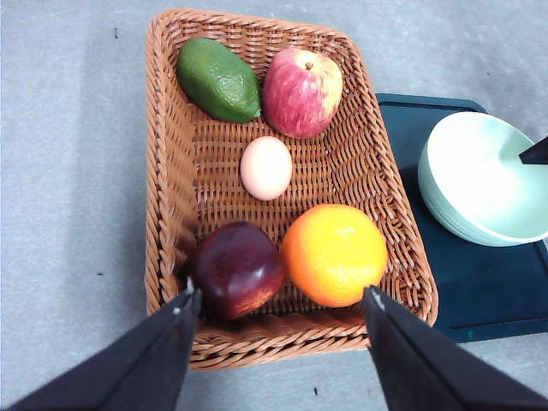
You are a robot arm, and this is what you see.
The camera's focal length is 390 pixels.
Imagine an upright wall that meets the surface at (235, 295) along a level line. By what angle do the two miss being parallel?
51 degrees

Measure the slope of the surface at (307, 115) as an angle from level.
74 degrees

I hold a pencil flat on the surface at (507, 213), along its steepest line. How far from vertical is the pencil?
54 degrees

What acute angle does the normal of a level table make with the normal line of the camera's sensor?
30 degrees

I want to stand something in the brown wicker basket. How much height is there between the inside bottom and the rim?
5.6 cm

